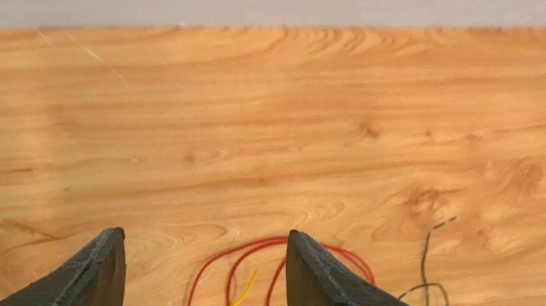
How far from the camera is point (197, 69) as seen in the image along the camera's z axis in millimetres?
381

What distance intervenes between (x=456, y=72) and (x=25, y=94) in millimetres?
354

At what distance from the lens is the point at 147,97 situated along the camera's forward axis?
35.8cm

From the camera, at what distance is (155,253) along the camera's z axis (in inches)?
13.07

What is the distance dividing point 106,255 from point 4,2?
0.250 meters

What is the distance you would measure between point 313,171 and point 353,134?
48mm

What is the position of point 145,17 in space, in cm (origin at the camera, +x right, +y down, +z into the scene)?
(-8.7, -9.2, 36.2)

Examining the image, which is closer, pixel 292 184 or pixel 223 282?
pixel 223 282

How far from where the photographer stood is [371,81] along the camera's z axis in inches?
17.57

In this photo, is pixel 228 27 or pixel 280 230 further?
pixel 228 27

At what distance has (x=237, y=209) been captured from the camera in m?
0.365

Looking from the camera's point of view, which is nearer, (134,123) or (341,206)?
(134,123)

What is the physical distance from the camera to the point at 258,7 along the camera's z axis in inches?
15.14

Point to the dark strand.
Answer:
[425, 259]

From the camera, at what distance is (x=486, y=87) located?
50.1 centimetres

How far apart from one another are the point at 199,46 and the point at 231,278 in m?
0.164

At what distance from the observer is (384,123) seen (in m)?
0.440

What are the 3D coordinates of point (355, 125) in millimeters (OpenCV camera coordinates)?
(62, -21, 427)
